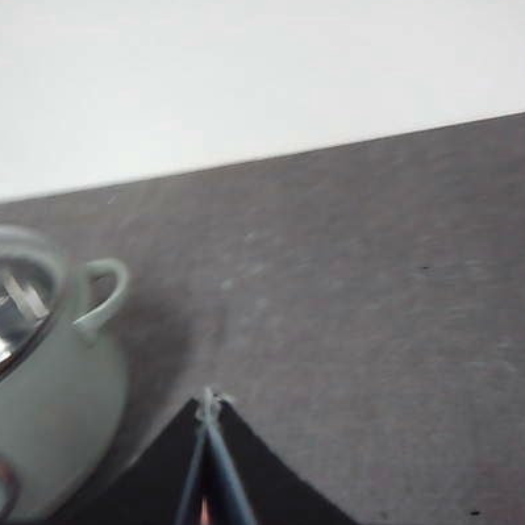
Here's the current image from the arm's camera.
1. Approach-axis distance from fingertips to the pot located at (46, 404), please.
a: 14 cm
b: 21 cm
b
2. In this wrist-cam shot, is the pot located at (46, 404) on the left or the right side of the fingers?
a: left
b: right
a
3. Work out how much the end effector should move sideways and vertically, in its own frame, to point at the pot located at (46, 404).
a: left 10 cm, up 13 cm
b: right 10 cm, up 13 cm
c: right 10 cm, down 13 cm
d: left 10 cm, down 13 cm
d
